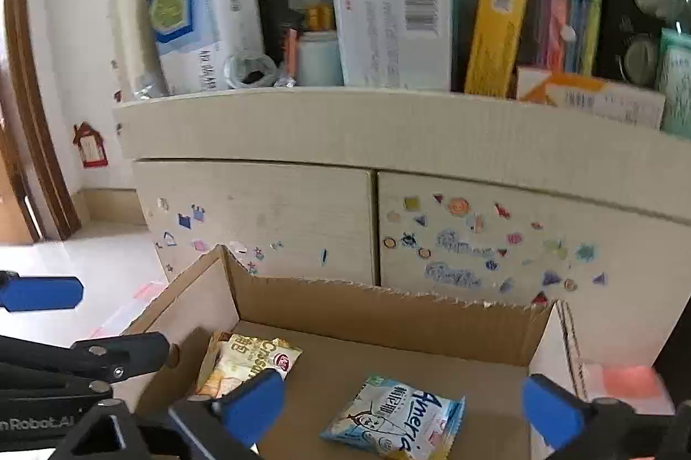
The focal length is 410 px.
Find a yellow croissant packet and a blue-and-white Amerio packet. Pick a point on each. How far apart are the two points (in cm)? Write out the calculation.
Yellow croissant packet: at (247, 360), depth ≈ 26.5 cm
Blue-and-white Amerio packet: at (397, 421), depth ≈ 25.5 cm
Difference across the image ≈ 10.9 cm
Depth difference = 26.5 − 25.5 = 1.0 cm
Straight-line distance = √(difference across the image² + depth difference²) = √(10.9² + 1.0²) = 10.9 cm
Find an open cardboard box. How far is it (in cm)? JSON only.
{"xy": [394, 307], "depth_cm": 32.2}
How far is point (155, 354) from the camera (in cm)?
14.5
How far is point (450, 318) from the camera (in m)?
0.32
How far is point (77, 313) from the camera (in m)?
0.76
